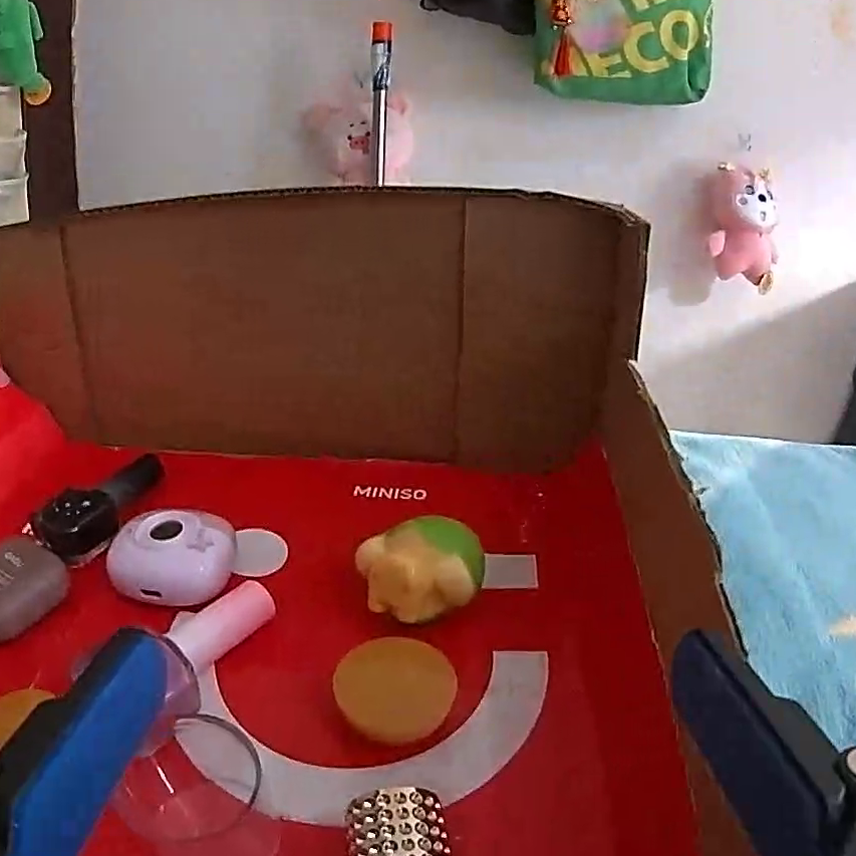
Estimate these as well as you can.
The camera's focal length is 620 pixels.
- the orange disc located at x=394, y=686 span across: 3.7 cm.
- which farther the studded gold cylinder vs the orange disc located at x=394, y=686: The orange disc.
- straight-line distance the orange disc located at x=394, y=686 to the studded gold cylinder located at x=400, y=854: 5.8 cm.
